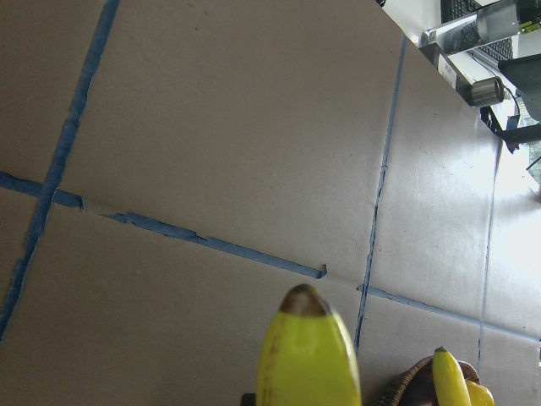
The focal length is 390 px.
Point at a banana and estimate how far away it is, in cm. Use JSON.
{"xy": [307, 367], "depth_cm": 17.4}
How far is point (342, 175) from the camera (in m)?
0.50
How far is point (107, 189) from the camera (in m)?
0.31
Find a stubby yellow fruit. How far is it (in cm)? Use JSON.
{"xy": [479, 393], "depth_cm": 58.5}
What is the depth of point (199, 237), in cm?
36.2
